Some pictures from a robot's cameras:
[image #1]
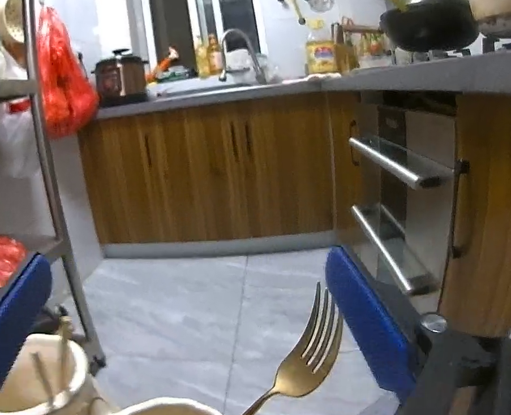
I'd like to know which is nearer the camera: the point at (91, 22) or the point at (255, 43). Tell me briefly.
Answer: The point at (91, 22) is closest.
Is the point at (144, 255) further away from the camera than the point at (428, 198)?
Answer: yes
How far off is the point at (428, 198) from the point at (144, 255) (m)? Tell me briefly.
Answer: They're about 1.5 m apart.
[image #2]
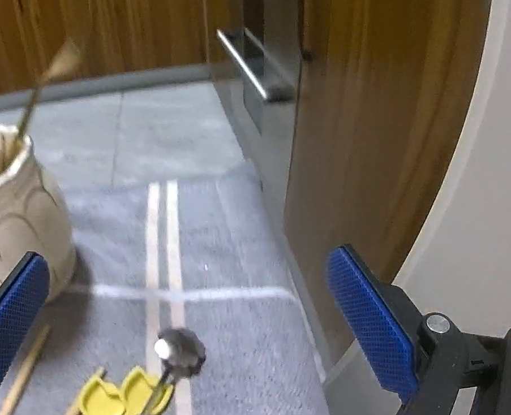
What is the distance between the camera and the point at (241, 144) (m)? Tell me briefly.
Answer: 1.1 m from the camera.
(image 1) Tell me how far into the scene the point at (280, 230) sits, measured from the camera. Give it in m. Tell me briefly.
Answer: Roughly 1.7 m.
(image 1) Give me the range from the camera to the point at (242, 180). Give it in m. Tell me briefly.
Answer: The depth is 1.6 m.
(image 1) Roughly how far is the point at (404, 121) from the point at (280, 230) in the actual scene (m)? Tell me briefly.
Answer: Around 1.1 m, point to point.
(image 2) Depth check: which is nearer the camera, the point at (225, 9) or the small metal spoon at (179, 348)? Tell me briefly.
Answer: The small metal spoon at (179, 348), I think.
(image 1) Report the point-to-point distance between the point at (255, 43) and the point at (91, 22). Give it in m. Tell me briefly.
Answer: Just about 1.0 m.
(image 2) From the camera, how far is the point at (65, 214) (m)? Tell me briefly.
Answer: Estimated at 0.2 m.
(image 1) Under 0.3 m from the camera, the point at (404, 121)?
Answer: no
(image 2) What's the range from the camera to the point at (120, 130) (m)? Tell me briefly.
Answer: I'd say 1.3 m.
